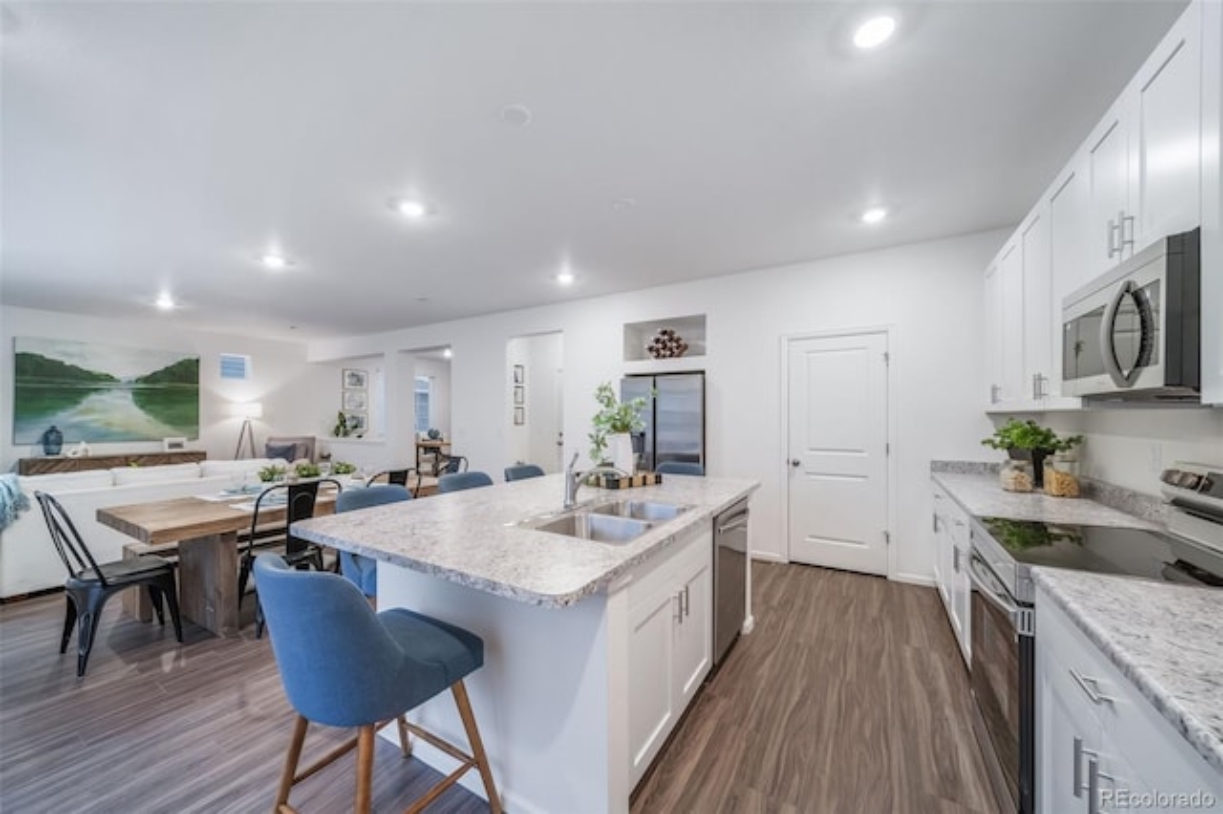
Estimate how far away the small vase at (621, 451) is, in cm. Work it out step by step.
Edge pixels: (619, 432), (627, 475)
Real size ~ 28.0 cm
Size in the image = sqrt((627 - 619)**2 + (475 - 432)**2) = 44 px
Focal length ~ 450 px
Depth = focal length * real size / size in the image = 450 * 28.0 / 44 = 286.4 cm
